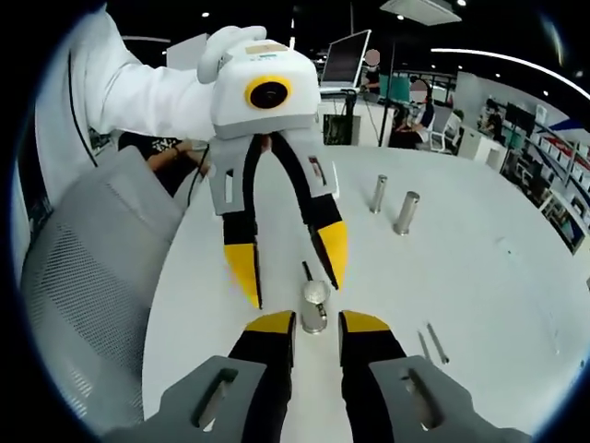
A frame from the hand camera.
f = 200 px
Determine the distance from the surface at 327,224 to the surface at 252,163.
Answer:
7.3 cm
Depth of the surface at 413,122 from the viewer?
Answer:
171.4 cm
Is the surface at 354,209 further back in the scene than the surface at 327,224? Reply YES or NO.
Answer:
YES
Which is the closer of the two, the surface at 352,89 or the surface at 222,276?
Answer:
The surface at 222,276
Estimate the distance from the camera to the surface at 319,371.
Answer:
13.6 cm
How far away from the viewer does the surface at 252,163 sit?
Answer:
14.0 cm
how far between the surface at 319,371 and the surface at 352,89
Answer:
68.9 cm
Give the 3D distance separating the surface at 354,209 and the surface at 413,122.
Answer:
210.6 cm
